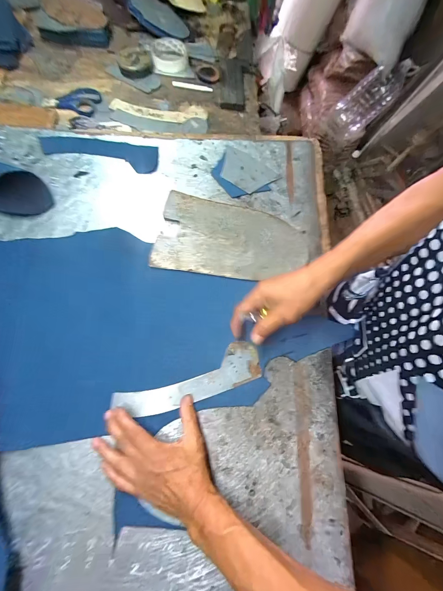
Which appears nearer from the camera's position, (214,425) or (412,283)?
(412,283)

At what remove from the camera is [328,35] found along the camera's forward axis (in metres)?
1.54

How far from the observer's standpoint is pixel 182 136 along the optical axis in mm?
537

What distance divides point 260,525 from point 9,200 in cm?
61.9

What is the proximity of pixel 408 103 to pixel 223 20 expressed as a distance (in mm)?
1155

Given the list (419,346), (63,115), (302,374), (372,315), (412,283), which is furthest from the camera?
(63,115)

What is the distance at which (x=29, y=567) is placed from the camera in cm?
31.5

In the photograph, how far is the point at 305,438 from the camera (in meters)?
0.38

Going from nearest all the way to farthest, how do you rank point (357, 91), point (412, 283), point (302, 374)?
point (412, 283) → point (302, 374) → point (357, 91)

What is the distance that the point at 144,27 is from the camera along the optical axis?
0.67 metres

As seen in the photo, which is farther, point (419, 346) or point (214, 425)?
point (214, 425)

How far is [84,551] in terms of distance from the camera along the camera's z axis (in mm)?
323

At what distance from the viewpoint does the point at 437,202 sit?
317mm

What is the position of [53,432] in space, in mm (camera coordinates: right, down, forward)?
(-229, 187, 362)

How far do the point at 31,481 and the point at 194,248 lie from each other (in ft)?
1.30

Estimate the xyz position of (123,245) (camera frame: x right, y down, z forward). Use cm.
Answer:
(-16.3, -8.3, 43.8)

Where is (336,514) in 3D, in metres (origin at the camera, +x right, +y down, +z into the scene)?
(0.153, 0.292, 0.353)

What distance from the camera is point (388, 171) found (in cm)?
154.6

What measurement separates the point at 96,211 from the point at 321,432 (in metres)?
0.52

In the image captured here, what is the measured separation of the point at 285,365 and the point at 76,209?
44.7 centimetres

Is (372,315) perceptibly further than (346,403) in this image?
No

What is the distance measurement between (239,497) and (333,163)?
1773mm

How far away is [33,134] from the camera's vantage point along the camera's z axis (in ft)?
1.69
